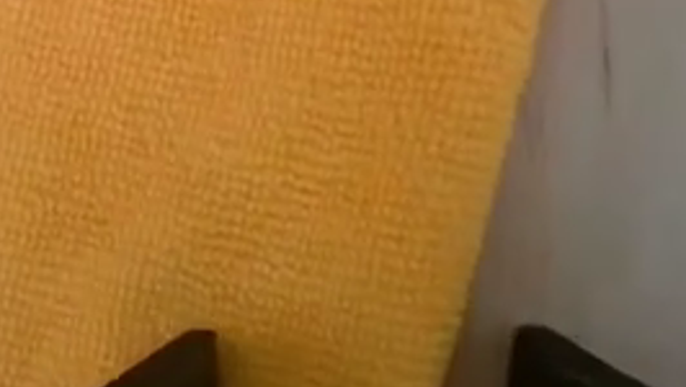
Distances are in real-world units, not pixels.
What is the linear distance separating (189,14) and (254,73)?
11mm

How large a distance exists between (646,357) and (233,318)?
0.163ft

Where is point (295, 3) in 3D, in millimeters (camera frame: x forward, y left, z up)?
(101, 6, 23)

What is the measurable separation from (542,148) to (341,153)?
0.023 m

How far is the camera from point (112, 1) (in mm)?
103

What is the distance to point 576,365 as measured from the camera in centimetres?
9.2

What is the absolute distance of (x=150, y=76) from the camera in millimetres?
102

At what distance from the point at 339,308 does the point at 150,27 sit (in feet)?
0.136

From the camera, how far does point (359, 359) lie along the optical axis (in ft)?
0.321

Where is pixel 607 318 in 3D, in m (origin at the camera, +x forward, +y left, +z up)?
(0.102, -0.032, -0.015)

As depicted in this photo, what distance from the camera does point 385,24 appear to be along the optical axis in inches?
3.90

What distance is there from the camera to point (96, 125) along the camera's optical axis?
102mm

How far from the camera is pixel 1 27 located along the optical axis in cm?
10.4

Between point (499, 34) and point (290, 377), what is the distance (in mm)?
47

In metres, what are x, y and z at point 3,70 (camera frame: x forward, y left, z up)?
(0.104, 0.043, 0.015)

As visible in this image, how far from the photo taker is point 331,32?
0.327 feet

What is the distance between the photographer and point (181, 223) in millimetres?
99
